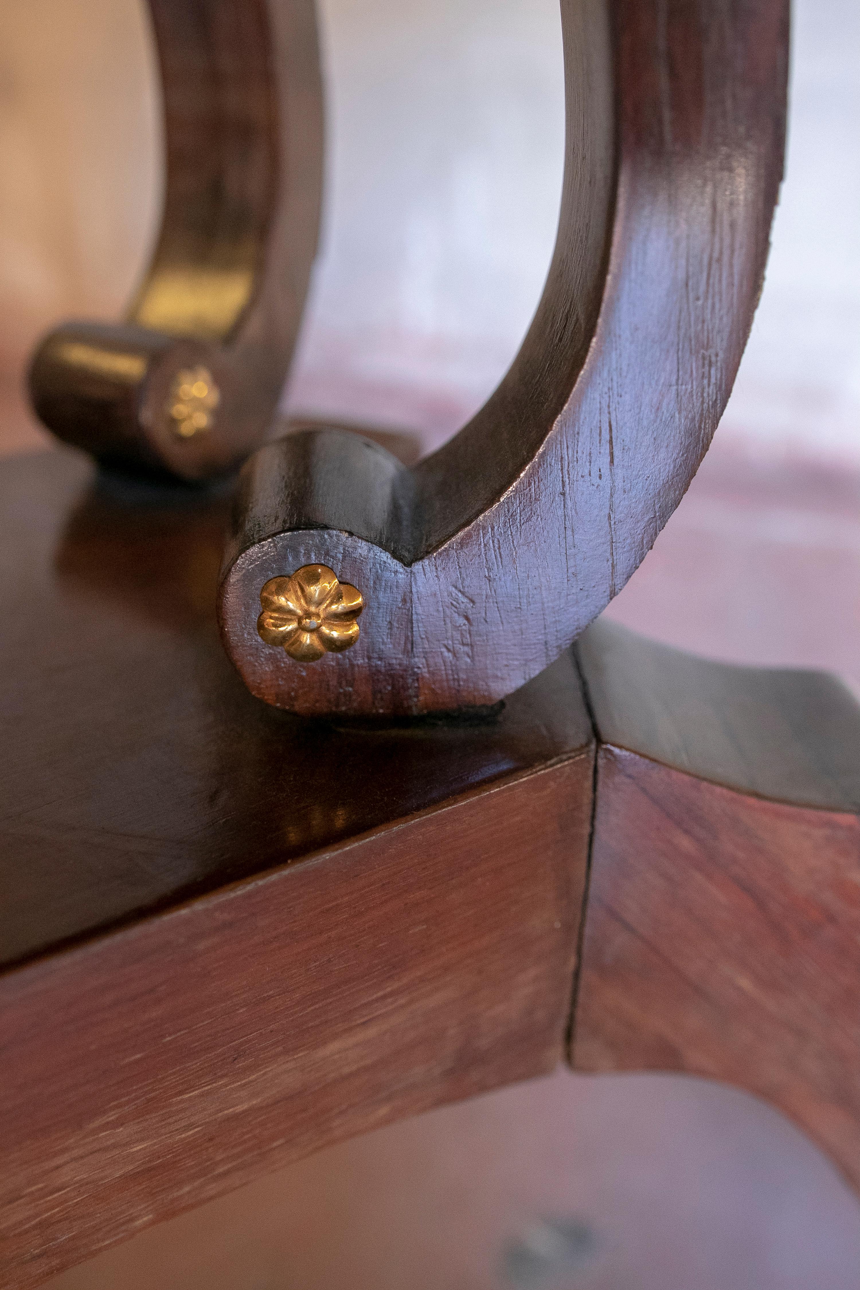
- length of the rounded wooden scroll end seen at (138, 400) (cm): 5.9
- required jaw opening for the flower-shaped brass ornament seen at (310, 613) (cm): 1.8
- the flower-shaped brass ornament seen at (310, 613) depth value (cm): 25.9
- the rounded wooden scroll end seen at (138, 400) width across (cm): 3.5
